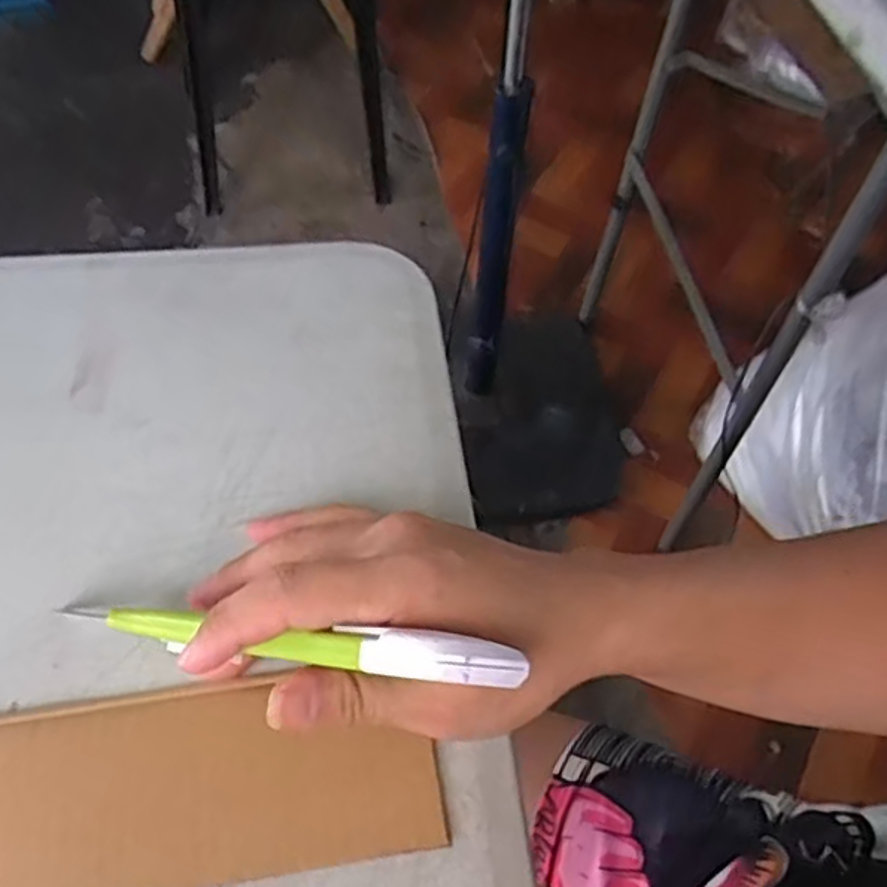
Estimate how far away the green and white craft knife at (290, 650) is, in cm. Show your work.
Edges: (68, 617), (530, 668)
Actual size across the view ~ 15.7 cm
Size in the image = sqrt((530 - 68)**2 + (668 - 617)**2) = 465 px
Focal length ~ 840 px
Depth = focal length * actual size / size in the image = 840 * 15.7 / 465 = 28.4 cm
